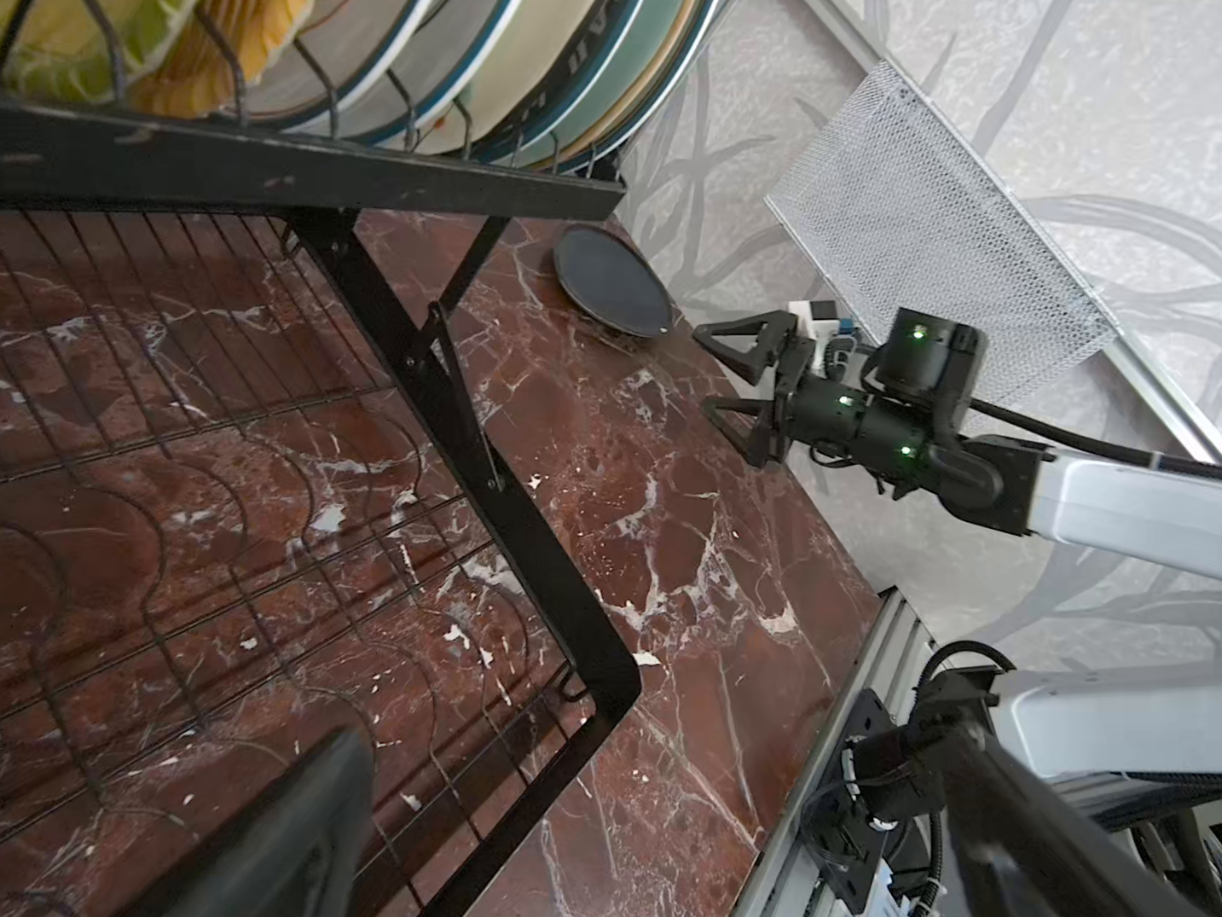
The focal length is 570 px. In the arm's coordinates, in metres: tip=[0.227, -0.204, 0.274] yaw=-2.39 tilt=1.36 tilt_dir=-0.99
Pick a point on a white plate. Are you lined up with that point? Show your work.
White plate: at (463, 30)
Going straight down, the gripper lands: below the picture
Gap right in the picture ≈ -0.086 m
Gap up in the picture ≈ 0.150 m
Picture right, in the arm's axes = (cos(yaw), sin(yaw)) = (cos(-2.39), sin(-2.39)) = (-0.731, -0.683)
Picture up, in the arm's axes = (-sin(yaw), cos(yaw)) = (0.683, -0.731)
Move = gap right · picture right + gap up · picture up = -0.086 · (-0.731, -0.683) + 0.150 · (0.683, -0.731) = (0.165, -0.051) m
Goal = tip + move = (0.227, -0.204) + (0.165, -0.051) = (0.392, -0.255) m
Distance to move = √(0.165² + (-0.051)²) = 0.173 m
Lined up (within 0.02 m)? 0.173 ≥ 0.02, so no
